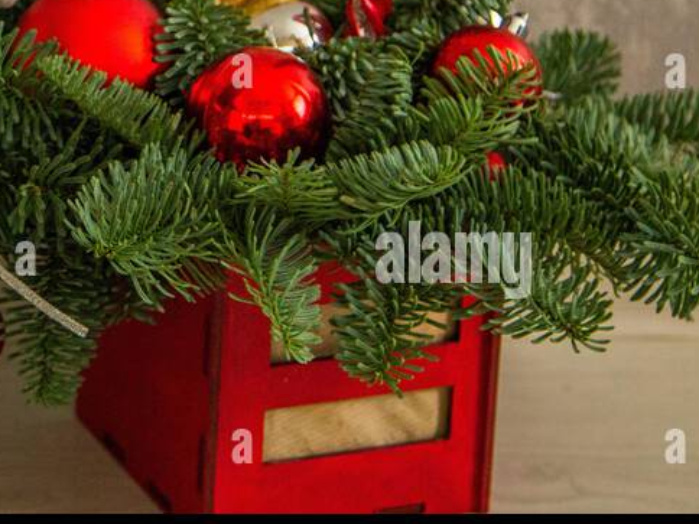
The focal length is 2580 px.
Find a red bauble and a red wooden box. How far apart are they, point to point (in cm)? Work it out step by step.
Red bauble: at (100, 28), depth ≈ 98.9 cm
Red wooden box: at (288, 413), depth ≈ 98.6 cm
Gap in the image plane ≈ 16.4 cm
Depth gap = 98.9 − 98.6 = 0.3 cm
Straight-line distance = √(gap in the image plane² + depth gap²) = √(16.4² + 0.3²) = 16.4 cm
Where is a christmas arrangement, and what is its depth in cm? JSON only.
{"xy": [269, 104], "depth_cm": 94.1}
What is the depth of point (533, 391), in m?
1.125
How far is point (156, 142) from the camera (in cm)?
94.7
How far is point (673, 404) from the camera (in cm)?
111.0
